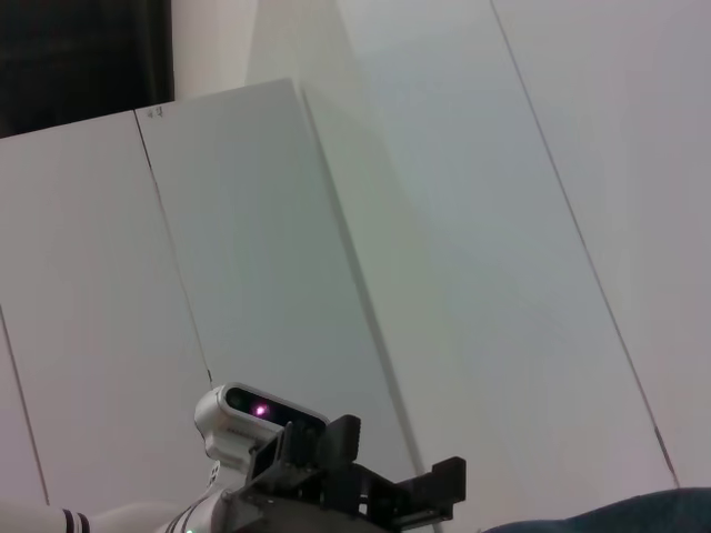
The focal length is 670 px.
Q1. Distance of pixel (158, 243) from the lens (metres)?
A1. 1.50

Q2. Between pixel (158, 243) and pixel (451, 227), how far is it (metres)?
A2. 0.79

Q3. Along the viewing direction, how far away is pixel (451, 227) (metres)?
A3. 0.96

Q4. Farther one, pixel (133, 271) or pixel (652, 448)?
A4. pixel (133, 271)

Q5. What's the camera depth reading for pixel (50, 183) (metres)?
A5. 1.51

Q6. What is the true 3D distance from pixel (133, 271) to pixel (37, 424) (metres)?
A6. 0.37

